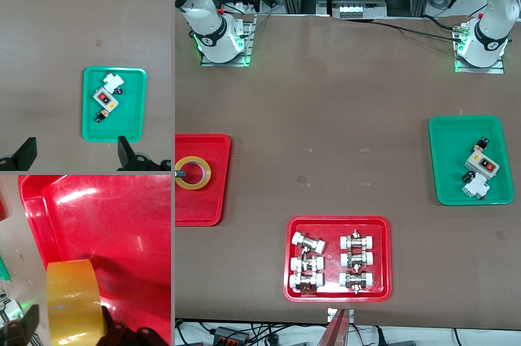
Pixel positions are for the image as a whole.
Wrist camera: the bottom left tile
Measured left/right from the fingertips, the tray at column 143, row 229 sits 6.8 centimetres right.
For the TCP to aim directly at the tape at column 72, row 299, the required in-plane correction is 0.4 centimetres right and 3.0 centimetres up.
